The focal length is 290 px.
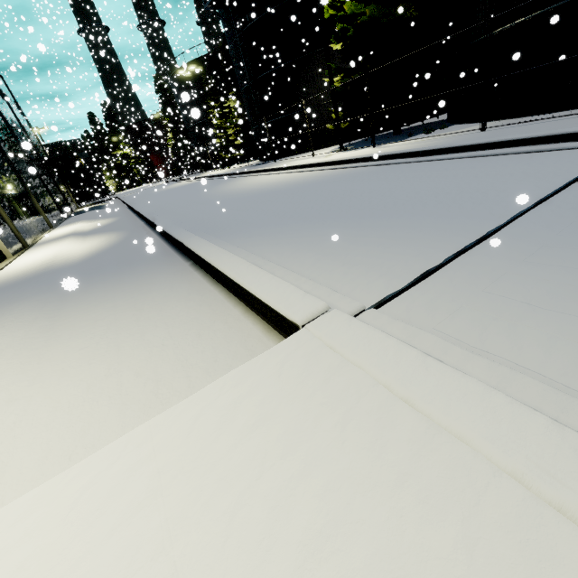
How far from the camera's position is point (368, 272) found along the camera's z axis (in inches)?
136

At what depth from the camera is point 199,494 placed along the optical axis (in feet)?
4.54

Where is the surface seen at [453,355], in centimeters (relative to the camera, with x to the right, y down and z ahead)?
(112, 45, 196)

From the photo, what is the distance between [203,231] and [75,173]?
66968 millimetres

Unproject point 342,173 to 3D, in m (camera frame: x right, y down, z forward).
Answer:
(1.93, -4.14, 10.38)

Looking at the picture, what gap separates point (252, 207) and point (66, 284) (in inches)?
272

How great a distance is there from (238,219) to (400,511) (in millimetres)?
7677

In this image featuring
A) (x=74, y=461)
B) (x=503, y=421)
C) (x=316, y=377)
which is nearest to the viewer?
(x=503, y=421)

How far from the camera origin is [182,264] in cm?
632

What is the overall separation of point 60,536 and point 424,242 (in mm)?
4141

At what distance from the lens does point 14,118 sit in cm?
2816

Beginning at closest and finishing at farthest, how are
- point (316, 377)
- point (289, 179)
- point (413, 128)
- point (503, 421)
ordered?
1. point (503, 421)
2. point (316, 377)
3. point (289, 179)
4. point (413, 128)

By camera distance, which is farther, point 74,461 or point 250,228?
point 250,228

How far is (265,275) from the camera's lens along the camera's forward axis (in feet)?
11.1

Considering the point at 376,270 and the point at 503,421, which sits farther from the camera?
the point at 376,270

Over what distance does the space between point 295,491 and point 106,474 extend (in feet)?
3.60

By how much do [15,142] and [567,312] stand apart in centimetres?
3416

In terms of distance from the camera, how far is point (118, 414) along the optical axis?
106 inches

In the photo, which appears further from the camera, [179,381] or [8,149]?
[8,149]

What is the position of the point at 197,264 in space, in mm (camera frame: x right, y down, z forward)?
(-1797, -487, 5664)

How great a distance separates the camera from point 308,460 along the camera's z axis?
1.40m

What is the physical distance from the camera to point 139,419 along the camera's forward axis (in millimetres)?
2566

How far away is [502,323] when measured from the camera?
2.21 m
